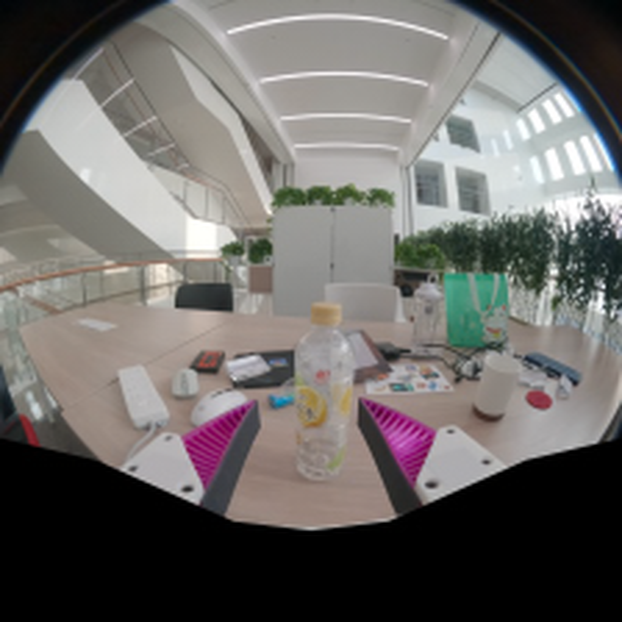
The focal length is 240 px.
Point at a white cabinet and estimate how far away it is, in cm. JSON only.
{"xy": [334, 256], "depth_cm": 309.7}
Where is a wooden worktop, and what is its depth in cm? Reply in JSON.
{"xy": [306, 478], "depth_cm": 25.9}
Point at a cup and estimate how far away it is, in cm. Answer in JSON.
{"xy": [492, 398], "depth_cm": 32.1}
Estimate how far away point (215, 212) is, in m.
5.601
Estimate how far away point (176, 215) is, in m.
3.704
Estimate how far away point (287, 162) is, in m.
7.882
